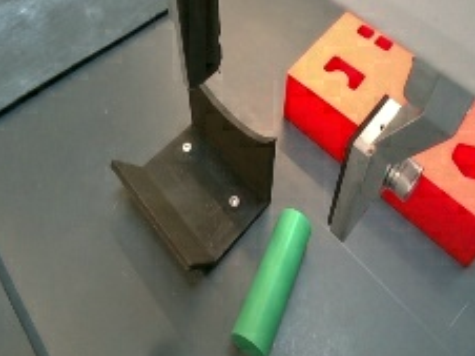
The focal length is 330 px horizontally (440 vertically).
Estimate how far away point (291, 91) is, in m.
0.370
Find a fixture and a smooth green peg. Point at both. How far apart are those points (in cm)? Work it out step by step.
Fixture: at (198, 182), depth ≈ 34.4 cm
Smooth green peg: at (272, 283), depth ≈ 27.1 cm
Gap in the image plane ≈ 9.7 cm
Depth gap = 34.4 − 27.1 = 7.3 cm
Straight-line distance = √(gap in the image plane² + depth gap²) = √(9.7² + 7.3²) = 12.1 cm
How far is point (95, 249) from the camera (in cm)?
31.5
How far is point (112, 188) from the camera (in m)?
0.347
